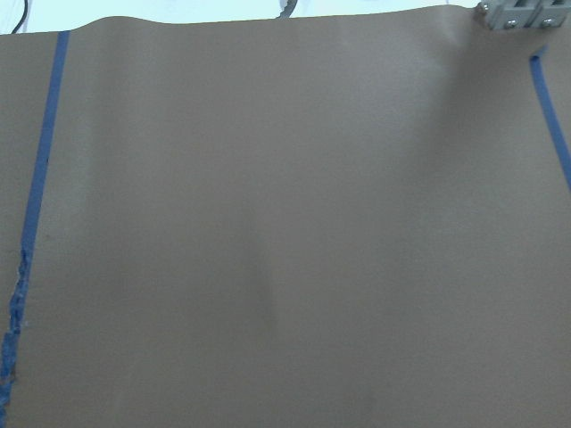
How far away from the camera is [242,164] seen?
313mm

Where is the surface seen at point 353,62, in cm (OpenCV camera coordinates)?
(5.7, -12.9, 34.9)

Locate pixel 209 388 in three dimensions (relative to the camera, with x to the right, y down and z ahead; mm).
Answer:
(-47, 106, 255)

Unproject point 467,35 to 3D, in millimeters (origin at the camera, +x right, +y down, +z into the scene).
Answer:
(157, -158, 360)

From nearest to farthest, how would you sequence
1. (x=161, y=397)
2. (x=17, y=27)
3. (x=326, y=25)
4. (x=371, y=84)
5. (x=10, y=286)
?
1. (x=161, y=397)
2. (x=10, y=286)
3. (x=371, y=84)
4. (x=326, y=25)
5. (x=17, y=27)

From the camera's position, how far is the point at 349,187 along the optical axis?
0.31 meters

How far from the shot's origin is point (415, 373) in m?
0.26

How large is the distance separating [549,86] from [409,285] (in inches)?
8.44

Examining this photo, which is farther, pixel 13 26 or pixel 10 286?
pixel 13 26

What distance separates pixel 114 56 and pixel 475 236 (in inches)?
12.63

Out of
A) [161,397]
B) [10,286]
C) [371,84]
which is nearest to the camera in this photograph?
[161,397]

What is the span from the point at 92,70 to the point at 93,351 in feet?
0.74

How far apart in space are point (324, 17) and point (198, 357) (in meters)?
0.30

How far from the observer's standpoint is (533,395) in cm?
25.2

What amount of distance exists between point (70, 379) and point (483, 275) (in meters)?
0.27

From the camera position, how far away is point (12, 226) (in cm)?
29.3

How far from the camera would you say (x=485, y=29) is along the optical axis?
36.1 centimetres

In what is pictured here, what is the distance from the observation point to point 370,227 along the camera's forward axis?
0.29 metres

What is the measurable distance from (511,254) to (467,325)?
2.45 inches

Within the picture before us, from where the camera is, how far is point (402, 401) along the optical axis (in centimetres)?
25.0

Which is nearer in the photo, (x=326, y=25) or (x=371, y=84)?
(x=371, y=84)

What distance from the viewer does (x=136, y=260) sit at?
285 millimetres

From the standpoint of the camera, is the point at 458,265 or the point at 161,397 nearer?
the point at 161,397
